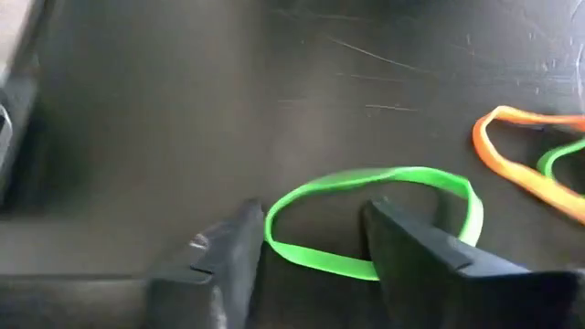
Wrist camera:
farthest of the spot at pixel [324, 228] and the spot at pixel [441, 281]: The spot at pixel [324, 228]
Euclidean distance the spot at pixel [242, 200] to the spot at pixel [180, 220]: 2.2 cm
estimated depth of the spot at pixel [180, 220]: 10.0 cm
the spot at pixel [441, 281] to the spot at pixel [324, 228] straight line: 4.4 cm
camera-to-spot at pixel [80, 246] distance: 9.9 cm
